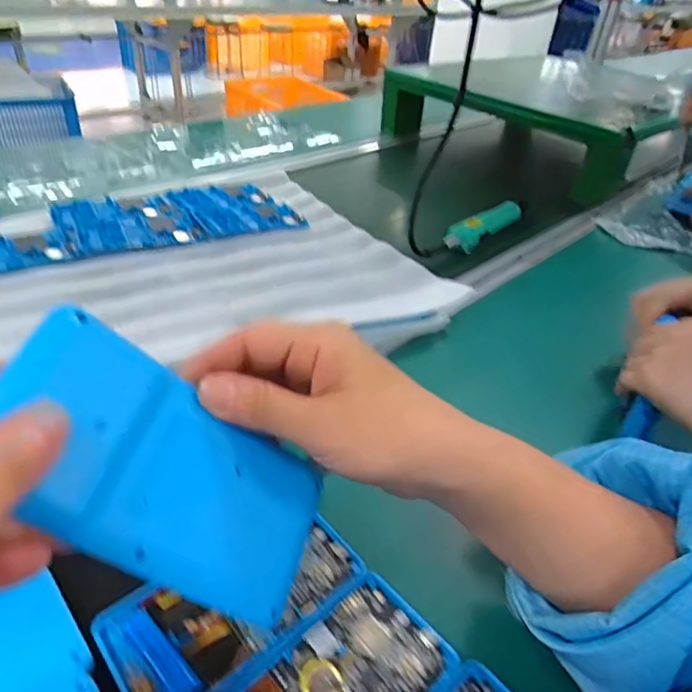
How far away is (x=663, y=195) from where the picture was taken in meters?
0.814

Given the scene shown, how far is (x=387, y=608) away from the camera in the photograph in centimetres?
30.9

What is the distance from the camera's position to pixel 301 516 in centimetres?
23.5

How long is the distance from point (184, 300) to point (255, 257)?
118 mm

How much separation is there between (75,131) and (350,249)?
2192mm

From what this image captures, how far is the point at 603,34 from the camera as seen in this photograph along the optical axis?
4.864 feet

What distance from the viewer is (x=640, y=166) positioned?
1.198 meters

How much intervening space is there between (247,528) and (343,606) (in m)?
0.121

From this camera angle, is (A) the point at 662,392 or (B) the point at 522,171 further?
(B) the point at 522,171

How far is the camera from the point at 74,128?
2301 millimetres

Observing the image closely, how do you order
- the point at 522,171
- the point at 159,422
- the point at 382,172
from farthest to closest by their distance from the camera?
the point at 522,171 → the point at 382,172 → the point at 159,422

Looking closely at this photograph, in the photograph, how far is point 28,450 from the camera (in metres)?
0.154

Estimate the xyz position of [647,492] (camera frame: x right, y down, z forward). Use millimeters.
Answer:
(147, 72, 263)

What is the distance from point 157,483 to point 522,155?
1.495 meters

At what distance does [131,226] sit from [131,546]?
20.03 inches

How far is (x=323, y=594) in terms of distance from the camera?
0.312 meters

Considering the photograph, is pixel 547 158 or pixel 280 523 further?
pixel 547 158

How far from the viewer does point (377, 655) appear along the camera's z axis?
28.8 centimetres

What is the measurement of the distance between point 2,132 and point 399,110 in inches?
75.07

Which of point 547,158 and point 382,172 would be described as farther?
point 547,158

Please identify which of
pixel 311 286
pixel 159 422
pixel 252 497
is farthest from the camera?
pixel 311 286

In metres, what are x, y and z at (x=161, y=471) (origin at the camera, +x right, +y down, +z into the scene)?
(-0.069, 0.047, 0.200)

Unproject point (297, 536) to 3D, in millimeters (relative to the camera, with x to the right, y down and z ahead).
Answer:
(-21, 82, 233)
